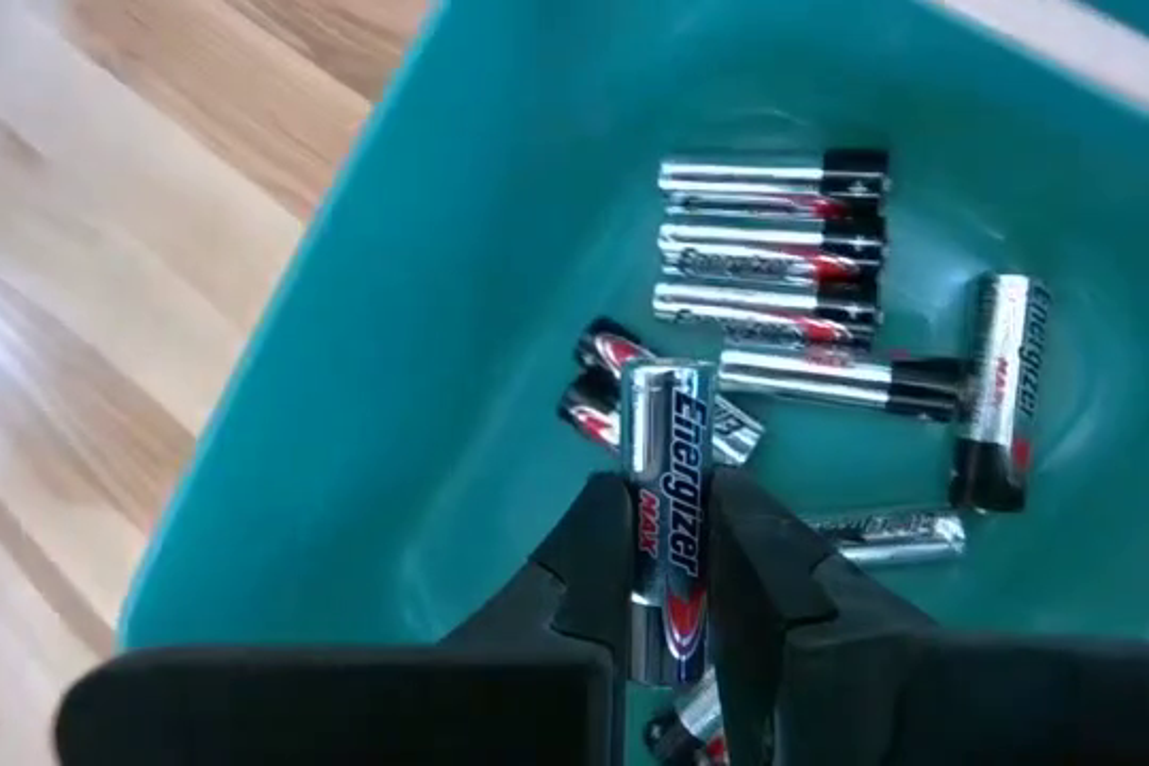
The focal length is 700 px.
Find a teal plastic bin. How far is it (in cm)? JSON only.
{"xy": [388, 471], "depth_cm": 17.7}
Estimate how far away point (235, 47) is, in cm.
23.8
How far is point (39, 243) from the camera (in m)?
0.284
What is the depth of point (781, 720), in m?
0.063
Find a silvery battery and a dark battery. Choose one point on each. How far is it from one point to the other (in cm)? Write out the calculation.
Silvery battery: pixel (884, 539), depth ≈ 15.2 cm
Dark battery: pixel (828, 315), depth ≈ 15.4 cm
Gap in the image plane ≈ 5.1 cm
Depth gap = 15.4 - 15.2 = 0.2 cm
Total distance = √(gap in the image plane² + depth gap²) = √(5.1² + 0.2²) = 5.1 cm
